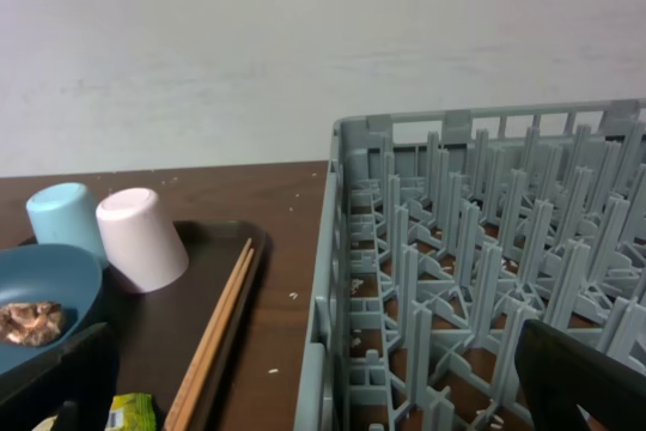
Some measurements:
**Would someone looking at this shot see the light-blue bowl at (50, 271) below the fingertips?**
No.

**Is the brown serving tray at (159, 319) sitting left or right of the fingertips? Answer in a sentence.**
To bring the tool in line with the brown serving tray at (159, 319), nudge it left.

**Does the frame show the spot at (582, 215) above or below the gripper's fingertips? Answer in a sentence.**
In the frame, the spot at (582, 215) is above the gripper's fingertips.

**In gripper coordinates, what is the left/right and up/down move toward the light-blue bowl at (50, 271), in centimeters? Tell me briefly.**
Shift 25.8 cm left and 13.1 cm down.

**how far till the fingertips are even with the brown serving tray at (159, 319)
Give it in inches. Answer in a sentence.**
Projected onto the approach axis, the distance from the fingertips to the brown serving tray at (159, 319) comes to 7.9 in.

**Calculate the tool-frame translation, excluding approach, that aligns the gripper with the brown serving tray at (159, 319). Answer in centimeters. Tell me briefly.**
It's 14.3 cm left and 15.6 cm down.

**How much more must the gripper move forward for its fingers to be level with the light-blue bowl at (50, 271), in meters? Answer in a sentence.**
The forward offset of the light-blue bowl at (50, 271) from the gripper's fingertips along the tool axis is 0.238 m.

